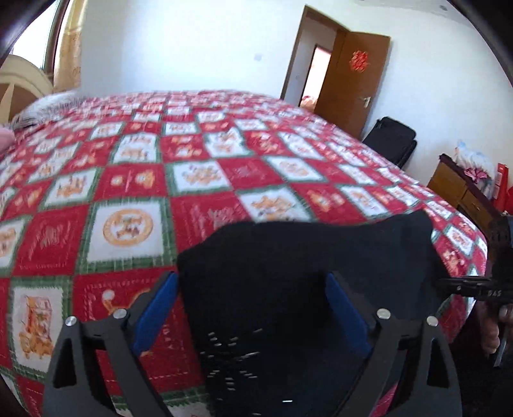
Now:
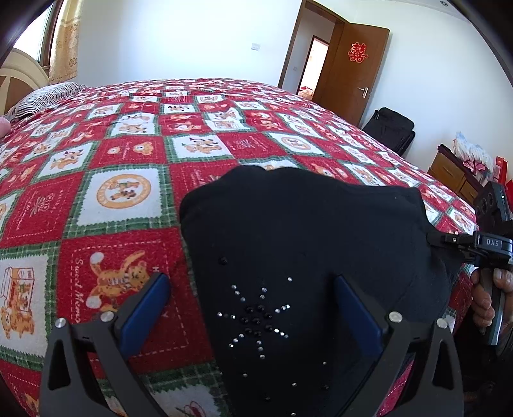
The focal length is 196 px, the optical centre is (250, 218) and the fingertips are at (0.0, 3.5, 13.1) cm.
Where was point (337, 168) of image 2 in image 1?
[333, 194]
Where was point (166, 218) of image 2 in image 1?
[167, 257]
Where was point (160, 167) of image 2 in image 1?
[161, 201]
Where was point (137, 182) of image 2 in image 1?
[139, 218]
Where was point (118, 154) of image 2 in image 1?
[121, 185]
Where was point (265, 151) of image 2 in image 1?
[263, 180]
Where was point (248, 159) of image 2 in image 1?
[246, 190]
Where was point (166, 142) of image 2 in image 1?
[167, 171]
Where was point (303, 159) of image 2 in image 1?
[300, 188]
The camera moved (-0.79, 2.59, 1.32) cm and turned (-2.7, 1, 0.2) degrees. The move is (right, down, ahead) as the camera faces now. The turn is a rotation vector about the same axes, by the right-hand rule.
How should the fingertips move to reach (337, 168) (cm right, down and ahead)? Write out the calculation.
Match in image 1: (333, 194)
Lens distortion: too large to triangulate
Depth by eye: about 27.5 cm
Right of the camera: about 13.4 cm
Down from the camera: about -7.7 cm
Offset = (right, down, depth) - fingertips = (13.4, -7.7, 27.5) - (0.0, 3.5, 13.1) = (13.4, -11.2, 14.4) cm
Between the fingers? no
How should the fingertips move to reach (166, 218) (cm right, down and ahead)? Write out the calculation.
Match in image 1: (167, 257)
Lens distortion: too large to triangulate
Depth by eye: about 13.8 cm
Right of the camera: about -6.3 cm
Down from the camera: about 0.0 cm
Offset = (right, down, depth) - fingertips = (-6.3, 0.0, 13.8) - (0.0, 3.5, 13.1) = (-6.3, -3.5, 0.7) cm
Between the fingers? no
